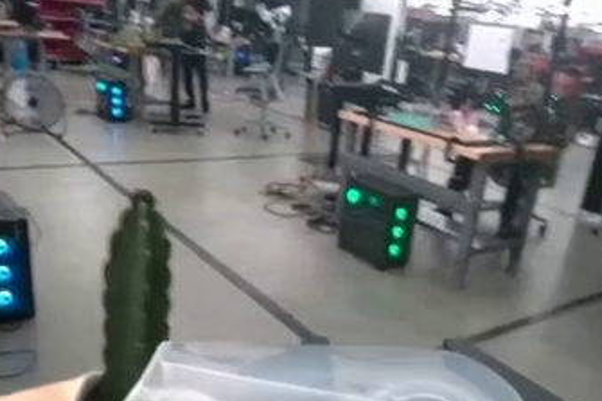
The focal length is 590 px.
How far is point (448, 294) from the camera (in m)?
3.38
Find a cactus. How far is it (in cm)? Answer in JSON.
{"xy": [137, 270], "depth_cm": 57.4}
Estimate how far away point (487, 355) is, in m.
2.71
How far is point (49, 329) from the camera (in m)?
2.57
